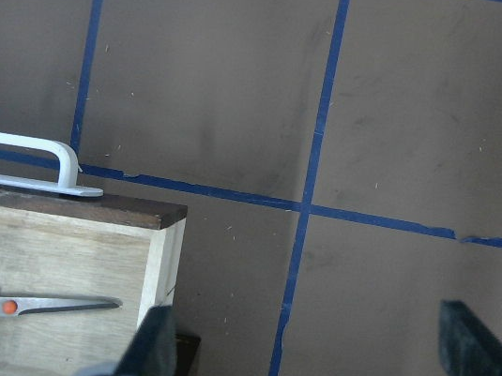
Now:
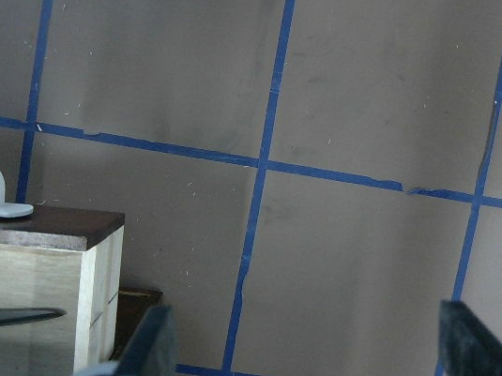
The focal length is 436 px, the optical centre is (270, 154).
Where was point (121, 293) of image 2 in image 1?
hidden
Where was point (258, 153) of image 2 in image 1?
[301, 197]
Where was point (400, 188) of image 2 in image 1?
[452, 236]
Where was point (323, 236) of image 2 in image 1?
[368, 285]
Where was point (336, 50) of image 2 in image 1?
[384, 89]
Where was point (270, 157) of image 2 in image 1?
[313, 202]
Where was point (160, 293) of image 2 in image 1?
[198, 340]
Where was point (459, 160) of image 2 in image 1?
out of view
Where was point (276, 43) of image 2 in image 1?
[321, 83]
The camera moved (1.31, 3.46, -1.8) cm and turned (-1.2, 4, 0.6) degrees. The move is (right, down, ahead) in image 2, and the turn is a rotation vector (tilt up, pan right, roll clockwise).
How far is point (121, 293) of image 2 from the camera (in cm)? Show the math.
Same point in image 1: hidden, so can't triangulate
Depth: about 45.1 cm
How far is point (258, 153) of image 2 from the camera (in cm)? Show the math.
Same point in image 1: (301, 197)
Lens distortion: small
Without the rotation = (301, 197) rotated by (1.2, -4, -0.6) degrees = (271, 188)
Parallax in y = 188 - 153 = 35 px
Pixels from centre = 188 - 154 = 34 px
Depth = (focal length * move down - pixels from centre * move ahead) / parallax = (436 * 3.46 - 34 * (-1.8)) / 35 = (1508.56 - (-61.2)) / 35 = 1569.76 / 35 = 44.9 cm
